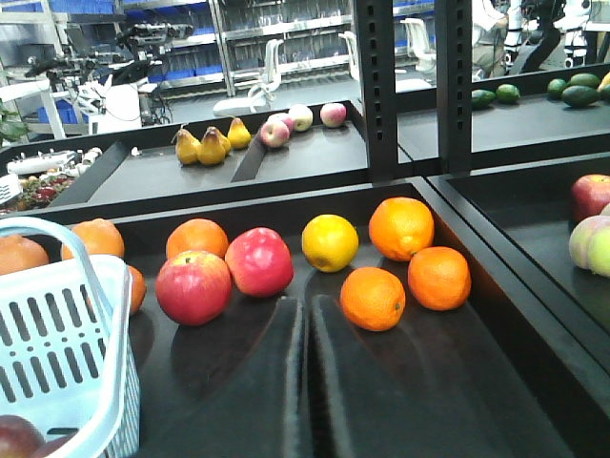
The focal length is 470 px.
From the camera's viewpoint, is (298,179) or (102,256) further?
(298,179)

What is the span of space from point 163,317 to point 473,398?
0.395m

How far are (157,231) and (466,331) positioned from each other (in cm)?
51.7

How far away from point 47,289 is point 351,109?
115.1 centimetres

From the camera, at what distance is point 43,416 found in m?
0.479

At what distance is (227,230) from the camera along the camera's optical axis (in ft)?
2.620

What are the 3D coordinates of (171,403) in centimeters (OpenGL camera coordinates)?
(-13.6, -18.8, -48.1)

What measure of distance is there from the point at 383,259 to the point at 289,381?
2.045 feet

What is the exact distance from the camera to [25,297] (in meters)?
0.455

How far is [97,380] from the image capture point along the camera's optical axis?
0.497m

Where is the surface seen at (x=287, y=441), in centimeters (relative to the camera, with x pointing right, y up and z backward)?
(-0.2, -2.9, -6.2)

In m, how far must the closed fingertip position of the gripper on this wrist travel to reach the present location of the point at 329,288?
0.524

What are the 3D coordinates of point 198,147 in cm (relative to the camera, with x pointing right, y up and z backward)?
(-28.5, 18.3, -125.4)

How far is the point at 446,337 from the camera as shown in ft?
1.689

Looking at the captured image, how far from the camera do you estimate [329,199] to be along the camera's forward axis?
78.9cm

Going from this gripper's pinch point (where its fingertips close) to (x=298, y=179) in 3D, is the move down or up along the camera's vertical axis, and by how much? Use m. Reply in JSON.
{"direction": "up", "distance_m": 0.099}

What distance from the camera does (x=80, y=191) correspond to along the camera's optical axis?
3.727 ft

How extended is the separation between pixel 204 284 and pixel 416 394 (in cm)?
27.2

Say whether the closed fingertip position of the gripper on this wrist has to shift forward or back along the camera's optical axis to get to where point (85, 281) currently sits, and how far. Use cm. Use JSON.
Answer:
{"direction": "forward", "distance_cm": 21.9}

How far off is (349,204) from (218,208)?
0.719 feet

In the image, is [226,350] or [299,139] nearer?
[226,350]

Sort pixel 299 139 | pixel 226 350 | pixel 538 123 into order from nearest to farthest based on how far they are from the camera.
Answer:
pixel 226 350 → pixel 538 123 → pixel 299 139

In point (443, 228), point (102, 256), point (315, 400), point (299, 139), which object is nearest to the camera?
point (315, 400)

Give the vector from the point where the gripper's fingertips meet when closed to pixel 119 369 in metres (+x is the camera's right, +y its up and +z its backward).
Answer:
(-0.124, -0.072, -0.196)

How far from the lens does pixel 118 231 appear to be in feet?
2.598

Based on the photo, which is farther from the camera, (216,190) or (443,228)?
(216,190)

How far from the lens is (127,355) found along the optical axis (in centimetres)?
37.9
